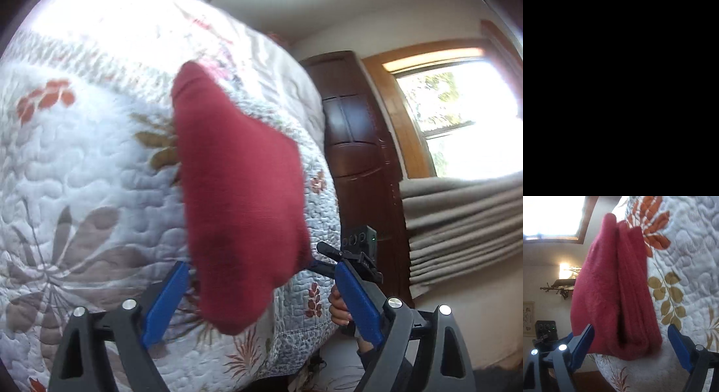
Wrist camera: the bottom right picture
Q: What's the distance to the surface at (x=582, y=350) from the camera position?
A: 8.4 cm.
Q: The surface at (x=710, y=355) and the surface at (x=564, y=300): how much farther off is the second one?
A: 240.4 cm.
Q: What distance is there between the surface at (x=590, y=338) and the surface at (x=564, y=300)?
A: 272.0 cm.
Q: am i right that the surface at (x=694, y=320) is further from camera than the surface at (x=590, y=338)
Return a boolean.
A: True
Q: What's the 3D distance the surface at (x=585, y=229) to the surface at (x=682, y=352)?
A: 230.8 cm.
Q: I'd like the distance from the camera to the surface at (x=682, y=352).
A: 7.1 cm.
